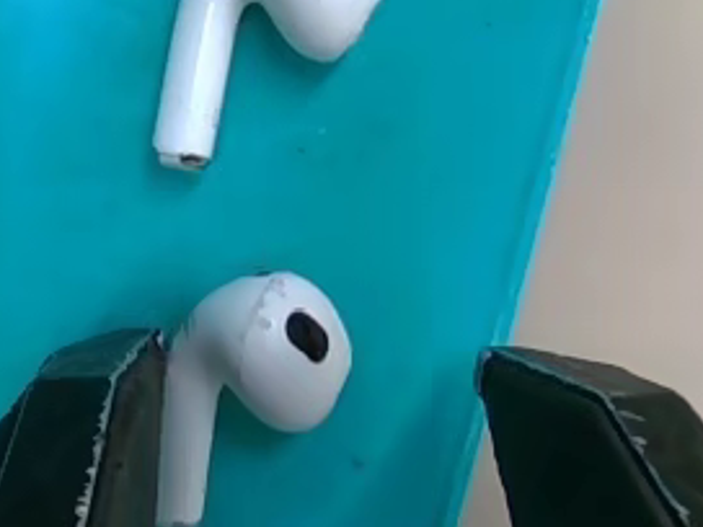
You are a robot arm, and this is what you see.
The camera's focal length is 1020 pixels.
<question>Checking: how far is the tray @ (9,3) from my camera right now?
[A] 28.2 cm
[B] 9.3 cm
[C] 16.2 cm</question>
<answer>B</answer>
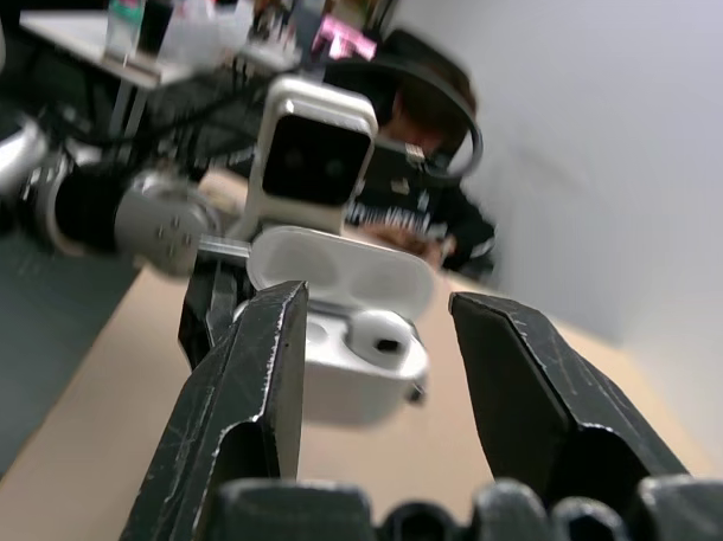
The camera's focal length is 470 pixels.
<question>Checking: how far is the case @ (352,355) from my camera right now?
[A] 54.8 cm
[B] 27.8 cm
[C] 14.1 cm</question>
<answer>C</answer>
